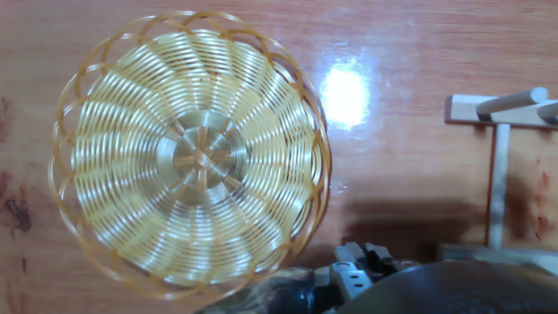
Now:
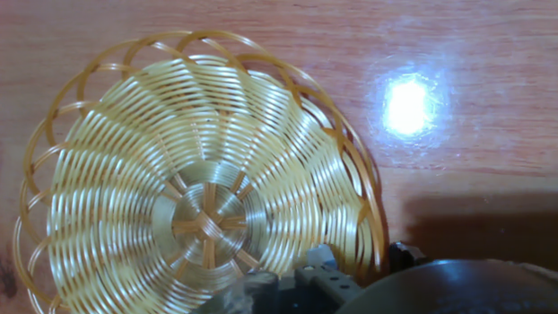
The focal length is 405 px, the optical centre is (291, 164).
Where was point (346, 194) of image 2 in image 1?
[304, 129]
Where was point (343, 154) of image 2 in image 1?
[302, 101]
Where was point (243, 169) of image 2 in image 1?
[228, 115]
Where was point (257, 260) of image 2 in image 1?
[240, 182]
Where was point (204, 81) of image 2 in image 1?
[201, 49]
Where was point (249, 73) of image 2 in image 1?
[236, 43]
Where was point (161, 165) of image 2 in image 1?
[163, 114]
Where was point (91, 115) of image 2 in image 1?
[110, 74]
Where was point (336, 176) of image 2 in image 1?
[298, 117]
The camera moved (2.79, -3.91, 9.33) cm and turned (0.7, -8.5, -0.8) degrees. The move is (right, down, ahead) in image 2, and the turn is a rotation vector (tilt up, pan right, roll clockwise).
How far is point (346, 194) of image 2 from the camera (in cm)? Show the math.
In image 1: (304, 129)
Lens distortion: small
Without the rotation = (304, 129) rotated by (-0.7, 8.5, 0.8) degrees = (365, 134)
Shift in y = 134 − 194 = -60 px
Pixels from centre = 134 − 164 = -30 px
Depth = (focal length × move down − pixels from centre × move ahead) / shift = (405 × (-3.91) − (-30) × 9.33) / (-60) = (-1583.55 − (-279.9)) / (-60) = -1303.65 / (-60) = 21.7 cm
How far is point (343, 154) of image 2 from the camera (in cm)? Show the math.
In image 1: (302, 101)
Lens distortion: small
Without the rotation = (302, 101) rotated by (-0.7, 8.5, 0.8) degrees = (364, 106)
Shift in y = 106 − 154 = -48 px
Pixels from centre = 106 − 164 = -58 px
Depth = (focal length × move down − pixels from centre × move ahead) / shift = (405 × (-3.91) − (-58) × 9.33) / (-48) = (-1583.55 − (-541.14)) / (-48) = -1042.41 / (-48) = 21.7 cm
